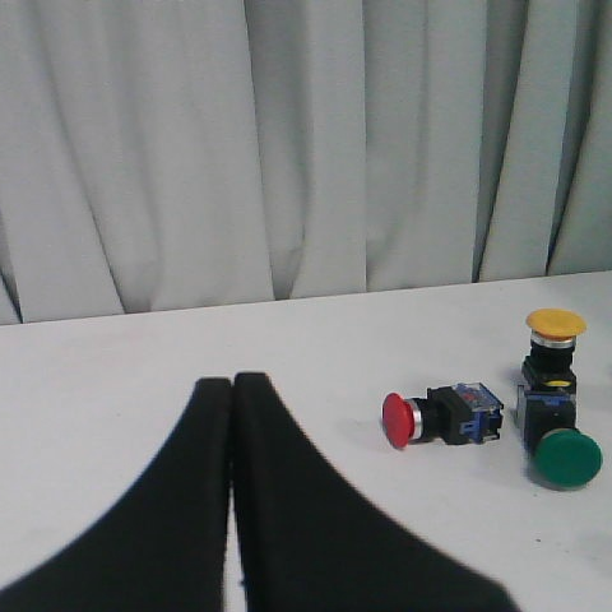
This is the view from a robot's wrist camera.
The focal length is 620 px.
| which nearer the yellow button vs the green cap | the green cap |
| the green cap_width | 0.037 m |
